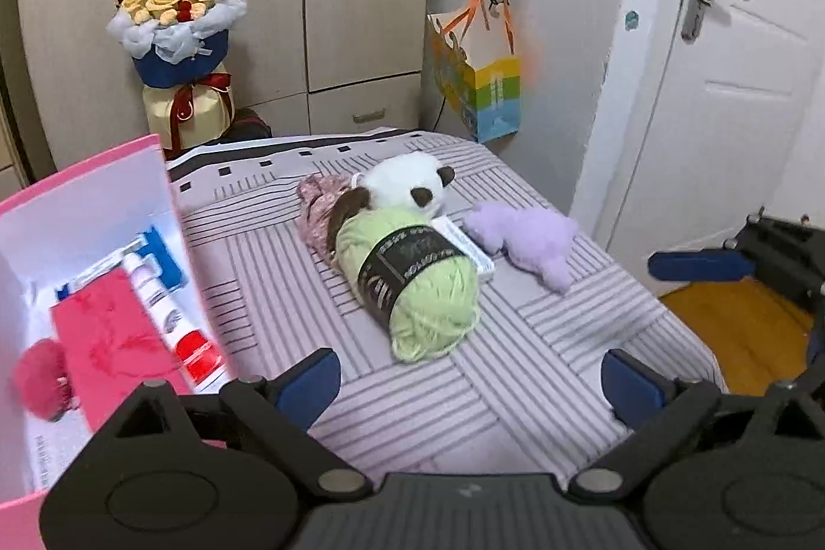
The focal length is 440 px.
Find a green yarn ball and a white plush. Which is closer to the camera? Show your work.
Green yarn ball: at (431, 316), depth ≈ 28.1 cm
White plush: at (408, 178), depth ≈ 37.4 cm
Compare the depths: 28.1 < 37.4
Closer: green yarn ball
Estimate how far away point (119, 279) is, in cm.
27.8
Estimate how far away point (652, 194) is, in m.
0.935
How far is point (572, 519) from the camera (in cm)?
5.0
